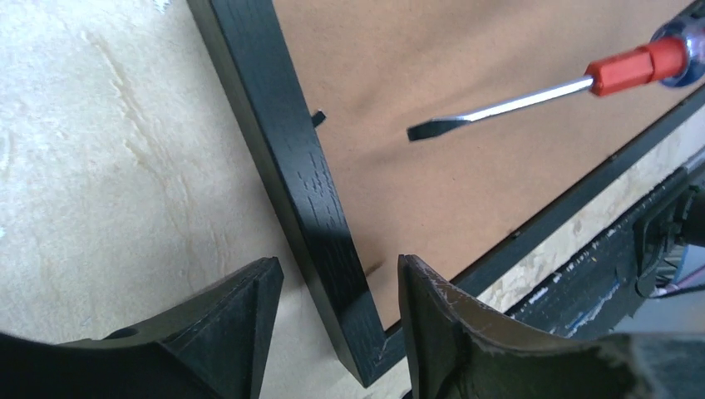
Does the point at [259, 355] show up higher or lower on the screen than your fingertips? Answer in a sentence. The point at [259, 355] is lower in the image.
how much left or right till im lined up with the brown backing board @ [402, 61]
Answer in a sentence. It comes to 2.7 cm right.
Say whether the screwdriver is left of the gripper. No.
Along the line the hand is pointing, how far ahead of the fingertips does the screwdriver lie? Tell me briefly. 2.1 cm.
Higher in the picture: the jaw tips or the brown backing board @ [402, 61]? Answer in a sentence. The brown backing board @ [402, 61] is higher in the picture.
